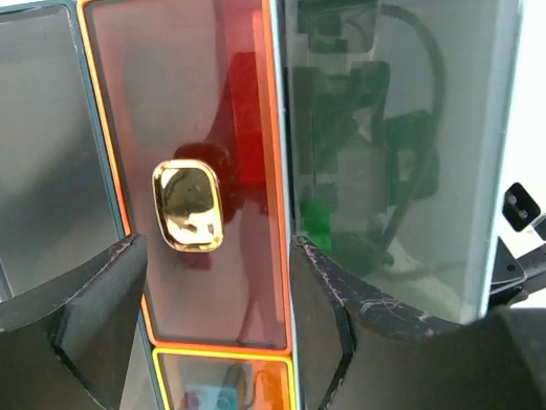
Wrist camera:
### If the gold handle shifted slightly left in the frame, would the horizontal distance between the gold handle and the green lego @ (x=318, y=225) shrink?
no

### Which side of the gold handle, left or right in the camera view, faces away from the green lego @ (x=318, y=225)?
left

